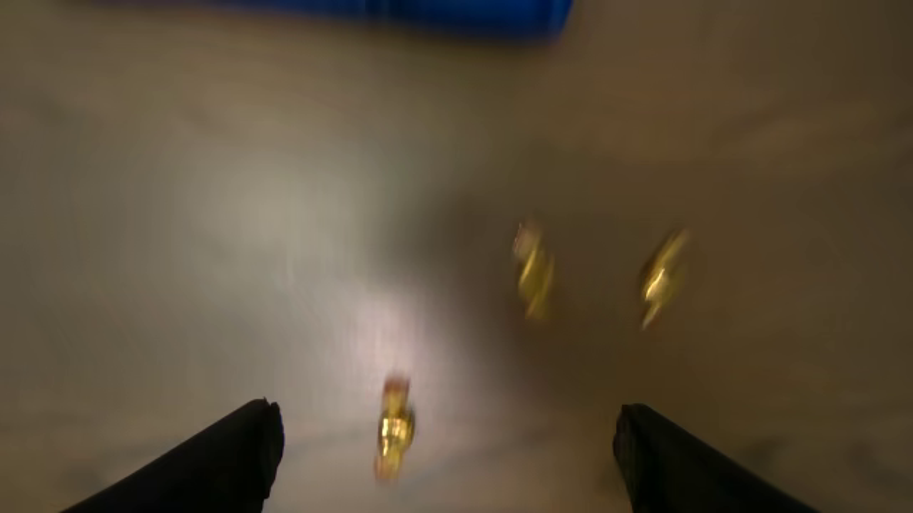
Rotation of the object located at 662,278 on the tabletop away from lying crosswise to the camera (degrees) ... 77
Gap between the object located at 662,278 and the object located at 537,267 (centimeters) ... 5.7
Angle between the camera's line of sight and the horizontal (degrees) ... 84
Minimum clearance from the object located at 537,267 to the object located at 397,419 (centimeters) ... 8.3
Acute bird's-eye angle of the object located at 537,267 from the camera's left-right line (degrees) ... 85
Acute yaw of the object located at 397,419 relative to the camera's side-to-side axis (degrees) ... 85
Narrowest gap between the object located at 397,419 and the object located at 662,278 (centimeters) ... 15.1
